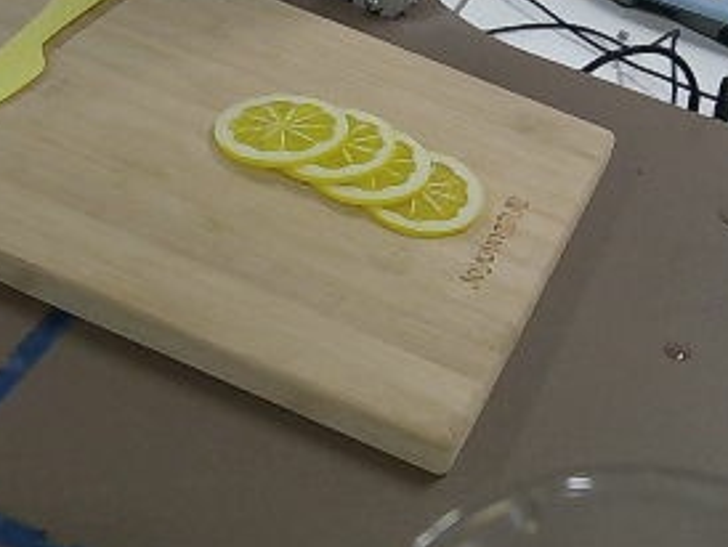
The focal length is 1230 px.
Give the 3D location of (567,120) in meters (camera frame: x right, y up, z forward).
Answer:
(0.103, 0.077, 0.614)

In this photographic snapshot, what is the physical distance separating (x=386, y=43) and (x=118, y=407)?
0.265 metres

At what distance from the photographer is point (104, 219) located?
0.506 m

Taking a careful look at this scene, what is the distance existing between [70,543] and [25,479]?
3.0 cm

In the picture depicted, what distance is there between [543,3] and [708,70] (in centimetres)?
14.1

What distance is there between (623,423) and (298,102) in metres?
0.212

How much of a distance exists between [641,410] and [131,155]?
0.241 meters

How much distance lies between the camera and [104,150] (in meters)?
0.539

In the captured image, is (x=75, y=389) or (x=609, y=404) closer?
(x=75, y=389)

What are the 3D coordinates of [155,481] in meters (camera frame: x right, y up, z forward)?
(-0.070, -0.070, 0.437)

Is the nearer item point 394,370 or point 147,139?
point 394,370

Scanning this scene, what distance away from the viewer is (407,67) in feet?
2.056

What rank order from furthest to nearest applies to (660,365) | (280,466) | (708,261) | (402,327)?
(708,261)
(660,365)
(402,327)
(280,466)

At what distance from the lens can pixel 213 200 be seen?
52.5 cm

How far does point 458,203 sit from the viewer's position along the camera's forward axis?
543 mm

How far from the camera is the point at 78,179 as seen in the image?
52.1cm

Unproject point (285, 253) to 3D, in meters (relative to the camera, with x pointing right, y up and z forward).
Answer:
(-0.031, 0.008, 0.508)

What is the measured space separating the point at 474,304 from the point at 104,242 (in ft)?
0.483

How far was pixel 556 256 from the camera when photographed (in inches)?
21.18

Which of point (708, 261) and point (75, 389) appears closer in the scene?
point (75, 389)

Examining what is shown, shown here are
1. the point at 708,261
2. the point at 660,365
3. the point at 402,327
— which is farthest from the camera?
the point at 708,261

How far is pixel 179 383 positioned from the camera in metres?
0.471

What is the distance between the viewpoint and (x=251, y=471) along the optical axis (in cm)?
44.6
